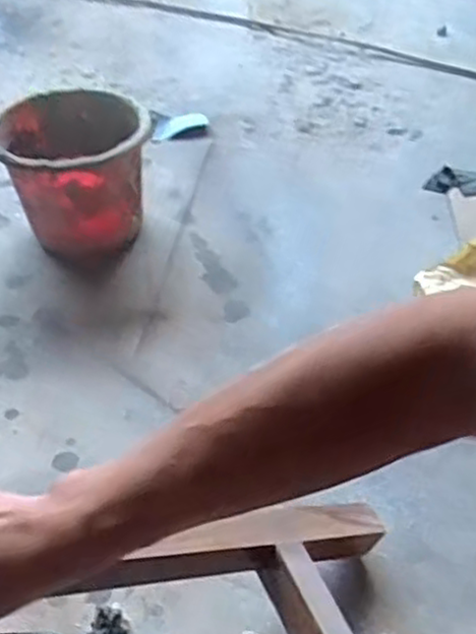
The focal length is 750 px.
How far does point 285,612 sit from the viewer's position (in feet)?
2.039

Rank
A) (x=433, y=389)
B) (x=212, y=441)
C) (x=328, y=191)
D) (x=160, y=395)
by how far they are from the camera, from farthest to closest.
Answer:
(x=328, y=191)
(x=160, y=395)
(x=212, y=441)
(x=433, y=389)

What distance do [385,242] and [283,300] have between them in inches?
8.51

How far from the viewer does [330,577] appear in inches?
28.52

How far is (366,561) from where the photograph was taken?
73.9cm

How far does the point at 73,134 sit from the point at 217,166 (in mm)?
246

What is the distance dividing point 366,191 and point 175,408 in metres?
0.538

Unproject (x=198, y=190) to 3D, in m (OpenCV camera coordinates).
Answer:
(-0.059, -0.196, 1.201)

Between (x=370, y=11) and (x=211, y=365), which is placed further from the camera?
(x=370, y=11)

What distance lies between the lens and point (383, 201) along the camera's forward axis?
120.2 centimetres

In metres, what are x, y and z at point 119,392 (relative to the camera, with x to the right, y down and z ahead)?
(-0.142, 0.093, 0.908)

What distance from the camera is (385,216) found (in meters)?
1.177

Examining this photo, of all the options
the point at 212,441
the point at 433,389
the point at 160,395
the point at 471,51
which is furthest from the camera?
the point at 471,51

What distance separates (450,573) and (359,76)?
106.8 centimetres

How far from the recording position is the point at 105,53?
5.156 ft

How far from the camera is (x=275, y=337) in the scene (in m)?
0.976

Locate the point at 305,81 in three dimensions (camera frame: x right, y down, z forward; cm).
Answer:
(13.6, -45.9, 150.9)

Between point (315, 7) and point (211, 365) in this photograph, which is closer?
point (211, 365)

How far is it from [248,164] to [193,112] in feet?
0.588

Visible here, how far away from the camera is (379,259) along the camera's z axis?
1092 mm

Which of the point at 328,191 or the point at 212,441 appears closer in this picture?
the point at 212,441

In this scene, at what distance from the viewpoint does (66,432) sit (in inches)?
34.24

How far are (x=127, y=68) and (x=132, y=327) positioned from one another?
29.50 inches
